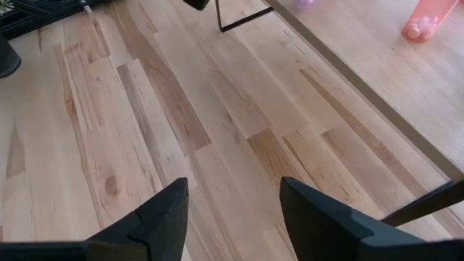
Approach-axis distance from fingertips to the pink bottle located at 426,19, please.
about 5.5 in
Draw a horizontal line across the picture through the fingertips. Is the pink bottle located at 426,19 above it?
yes
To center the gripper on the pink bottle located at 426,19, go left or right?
right
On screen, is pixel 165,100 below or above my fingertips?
above
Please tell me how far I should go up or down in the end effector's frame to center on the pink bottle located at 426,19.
up 3.0 in
